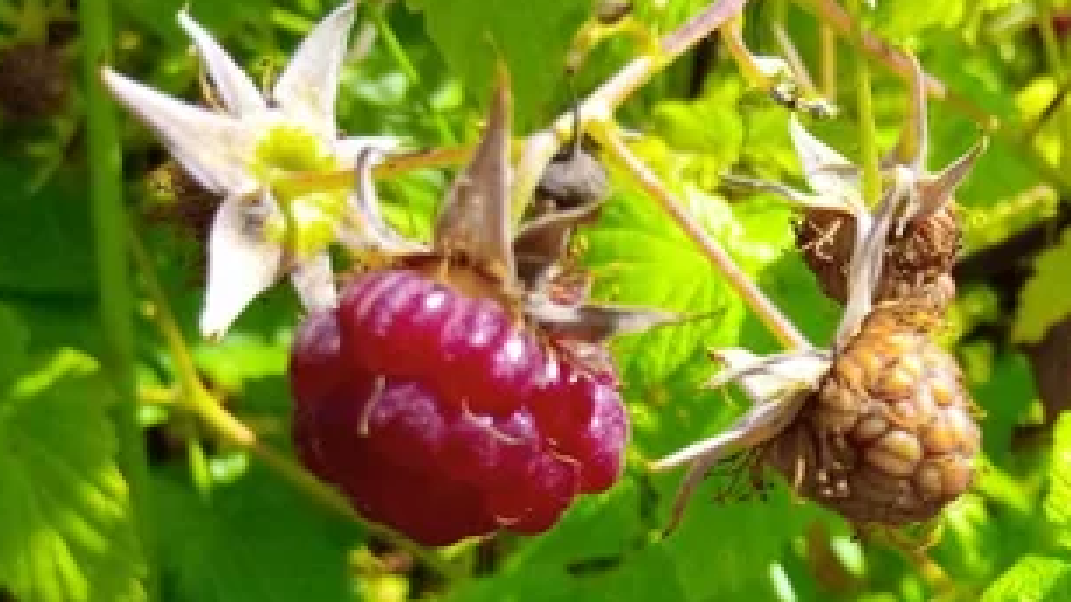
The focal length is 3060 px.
Q1. Quick question, how long is the red raspberry located at (449, 411)?
A1. 0.018 metres

Q2. what is distance between the red raspberry located at (449, 411) and the dried brown berry located at (883, 425)
[A] 0.025 metres [B] 0.045 metres [C] 0.008 metres [D] 0.014 metres
A2. A

Q3. Please work out how wide the dried brown berry located at (883, 425) is.
A3. 0.012 metres

